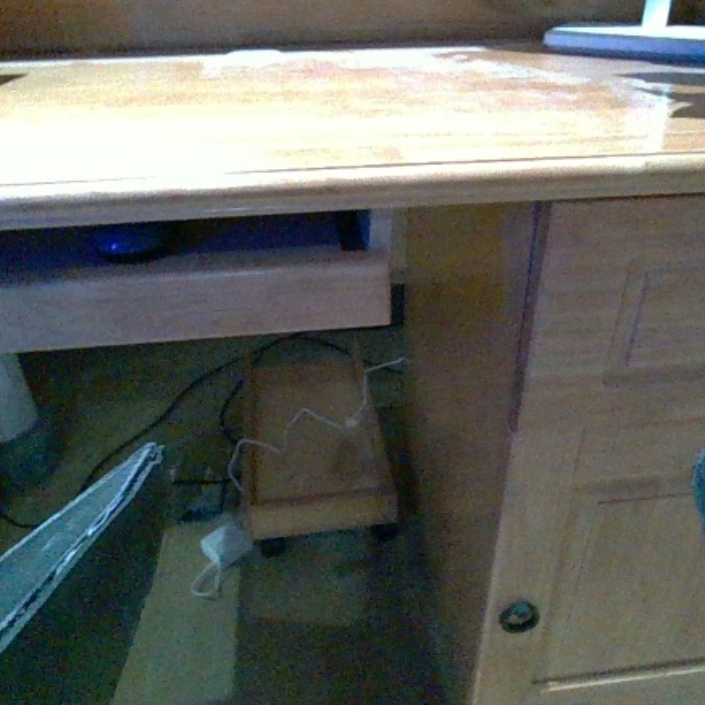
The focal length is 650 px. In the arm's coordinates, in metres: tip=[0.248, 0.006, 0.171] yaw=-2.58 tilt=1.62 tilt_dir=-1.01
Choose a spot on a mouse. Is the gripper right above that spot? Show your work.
Mouse: at (131, 241)
Going straight down, the gripper lands at: (421, 634)
Gap right in the image: about -0.153 m
Gap up in the image: about 0.281 m
Image right, in the arm's axes = (cos(yaw), sin(yaw)) = (cos(-2.58), sin(-2.58)) = (-0.846, -0.533)
Image up, in the arm's axes = (-sin(yaw), cos(yaw)) = (0.533, -0.846)
Move = gap right * image right + gap up * image up = -0.153 * (-0.846, -0.533) + 0.281 * (0.533, -0.846) = (0.279, -0.156) m
Target = tip + move = (0.248, 0.006) + (0.279, -0.156) = (0.527, -0.150) m
Distance to move = sqrt(0.279^2 + (-0.156)^2) = 0.320 m
Lined up (within 0.02 m)? 0.320 >= 0.02, so no
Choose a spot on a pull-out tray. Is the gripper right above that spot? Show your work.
Pull-out tray: at (115, 315)
Going straight down, the gripper lands at: (421, 634)
Gap right in the image: about -0.167 m
Gap up in the image: about 0.267 m
Image right, in the arm's axes = (cos(yaw), sin(yaw)) = (cos(-2.58), sin(-2.58)) = (-0.846, -0.533)
Image up, in the arm's axes = (-sin(yaw), cos(yaw)) = (0.533, -0.846)
Move = gap right * image right + gap up * image up = -0.167 * (-0.846, -0.533) + 0.267 * (0.533, -0.846) = (0.284, -0.137) m
Target = tip + move = (0.248, 0.006) + (0.284, -0.137) = (0.532, -0.131) m
Distance to move = sqrt(0.284^2 + (-0.137)^2) = 0.315 m
Lined up (within 0.02 m)? 0.315 >= 0.02, so no
